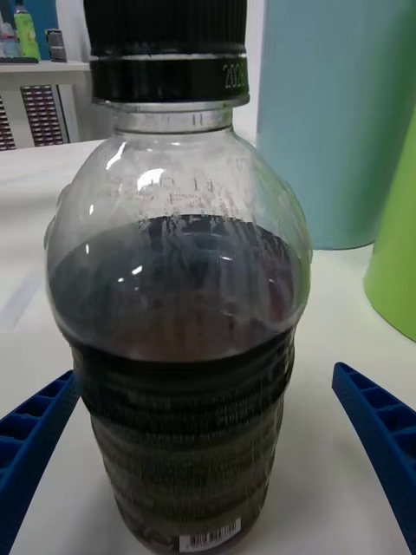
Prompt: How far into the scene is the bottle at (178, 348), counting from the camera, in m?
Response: 0.068 meters

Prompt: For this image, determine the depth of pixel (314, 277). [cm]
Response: 30.4 centimeters

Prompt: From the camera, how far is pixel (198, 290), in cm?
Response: 6.6 centimeters

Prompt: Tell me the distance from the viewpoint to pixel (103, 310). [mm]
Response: 68 millimeters

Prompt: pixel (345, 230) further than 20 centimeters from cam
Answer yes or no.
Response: yes

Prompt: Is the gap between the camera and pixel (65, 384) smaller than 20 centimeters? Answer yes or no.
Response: yes

